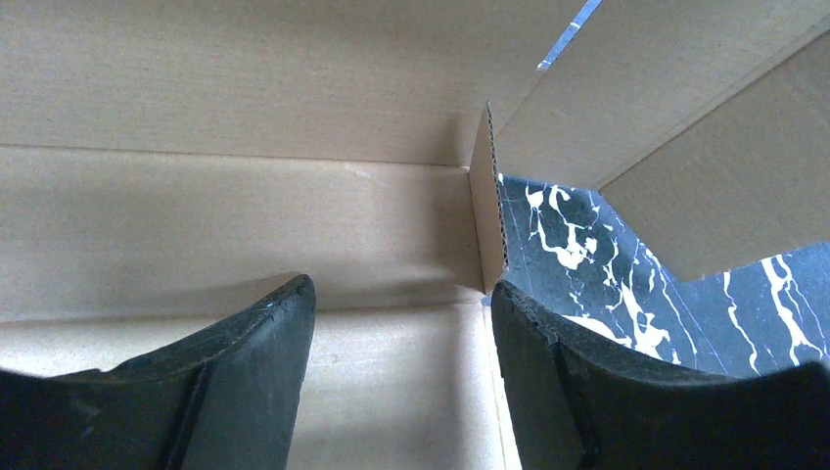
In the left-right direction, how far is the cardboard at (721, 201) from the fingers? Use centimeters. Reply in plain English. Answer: Around 12.7 cm to the right.
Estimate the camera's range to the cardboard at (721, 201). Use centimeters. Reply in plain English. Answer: Roughly 16.6 cm.
